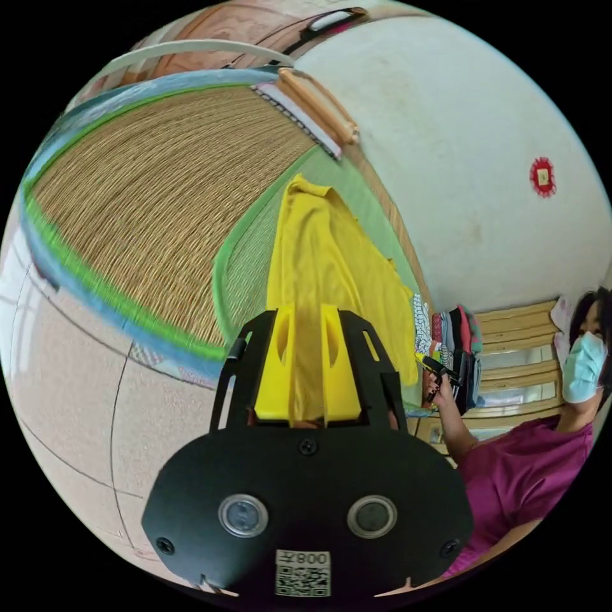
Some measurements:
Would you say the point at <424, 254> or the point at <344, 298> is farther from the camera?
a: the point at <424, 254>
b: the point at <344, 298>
a

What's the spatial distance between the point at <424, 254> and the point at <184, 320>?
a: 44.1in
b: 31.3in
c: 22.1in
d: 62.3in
d

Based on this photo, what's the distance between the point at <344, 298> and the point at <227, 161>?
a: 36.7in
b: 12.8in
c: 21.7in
b

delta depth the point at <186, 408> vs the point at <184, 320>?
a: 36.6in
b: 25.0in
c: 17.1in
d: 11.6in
c

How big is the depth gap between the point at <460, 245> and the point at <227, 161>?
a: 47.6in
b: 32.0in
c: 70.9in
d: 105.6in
b

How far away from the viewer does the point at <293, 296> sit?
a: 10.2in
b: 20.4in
a

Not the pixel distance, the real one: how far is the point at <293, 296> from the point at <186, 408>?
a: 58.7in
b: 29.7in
b

